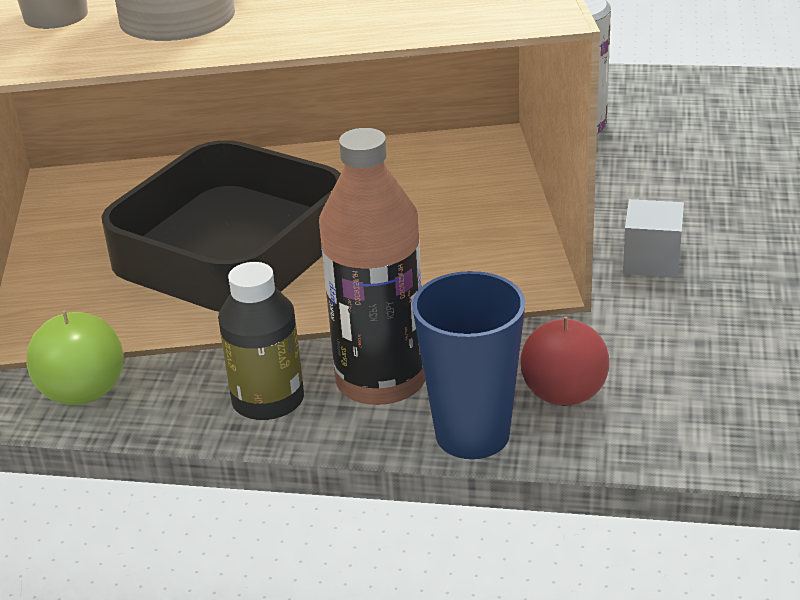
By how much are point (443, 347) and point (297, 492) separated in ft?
0.537

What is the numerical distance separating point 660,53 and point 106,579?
1.827 m

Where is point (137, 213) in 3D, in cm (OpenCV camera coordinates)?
(-21.8, -7.2, 115.2)

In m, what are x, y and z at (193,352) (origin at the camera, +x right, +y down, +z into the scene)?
(-0.155, 0.040, 1.042)

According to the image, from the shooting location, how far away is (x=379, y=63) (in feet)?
4.106

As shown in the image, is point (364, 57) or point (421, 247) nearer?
point (364, 57)

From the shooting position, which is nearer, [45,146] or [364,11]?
[364,11]

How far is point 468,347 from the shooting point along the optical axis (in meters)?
0.861

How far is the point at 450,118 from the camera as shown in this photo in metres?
1.290

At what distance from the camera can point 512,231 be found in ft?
3.762

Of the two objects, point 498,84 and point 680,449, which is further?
point 498,84

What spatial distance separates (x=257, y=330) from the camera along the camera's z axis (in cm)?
93.0

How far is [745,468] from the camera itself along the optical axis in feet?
2.974

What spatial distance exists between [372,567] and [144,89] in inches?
33.53

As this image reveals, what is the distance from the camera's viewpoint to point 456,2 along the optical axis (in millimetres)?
978

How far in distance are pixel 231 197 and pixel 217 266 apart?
17.4cm

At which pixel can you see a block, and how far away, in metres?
(653, 238), 1.072 metres

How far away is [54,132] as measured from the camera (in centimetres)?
126.0
